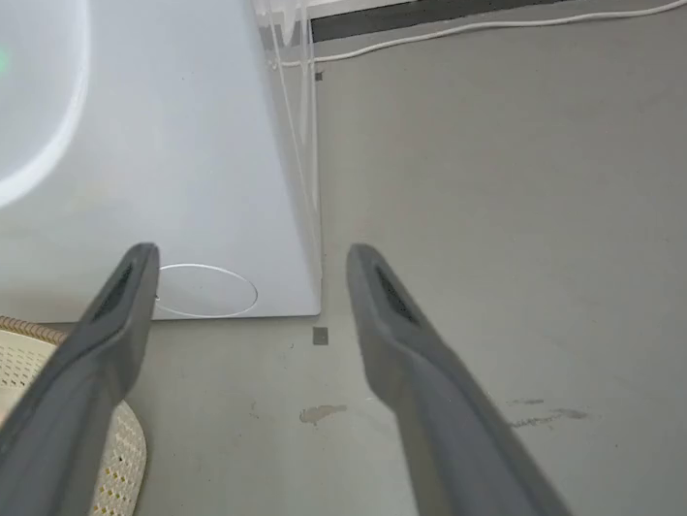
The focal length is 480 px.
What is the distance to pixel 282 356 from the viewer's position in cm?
51.8

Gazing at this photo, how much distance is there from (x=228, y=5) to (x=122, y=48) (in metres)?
0.06

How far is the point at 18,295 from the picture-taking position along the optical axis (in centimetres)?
45.0

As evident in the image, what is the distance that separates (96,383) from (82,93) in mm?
242

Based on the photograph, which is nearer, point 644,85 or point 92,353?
point 92,353

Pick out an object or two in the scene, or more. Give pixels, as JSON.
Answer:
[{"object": "white cable", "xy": [542, 21]}]

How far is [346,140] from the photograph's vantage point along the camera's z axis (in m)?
0.69

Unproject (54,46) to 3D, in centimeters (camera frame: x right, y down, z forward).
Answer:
(-16.5, -12.3, 24.0)

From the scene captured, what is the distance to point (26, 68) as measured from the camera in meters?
0.25

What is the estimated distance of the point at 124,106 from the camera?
257 millimetres

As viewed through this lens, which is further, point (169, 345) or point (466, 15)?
point (466, 15)

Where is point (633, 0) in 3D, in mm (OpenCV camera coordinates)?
(424, -382, 768)

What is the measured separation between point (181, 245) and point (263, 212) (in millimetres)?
85

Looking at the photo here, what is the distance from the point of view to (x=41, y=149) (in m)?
0.30

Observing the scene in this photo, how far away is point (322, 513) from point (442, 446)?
0.41m

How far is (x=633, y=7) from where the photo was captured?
76.3cm

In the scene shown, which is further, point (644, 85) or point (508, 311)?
point (644, 85)

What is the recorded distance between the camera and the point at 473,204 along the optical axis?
2.004 ft
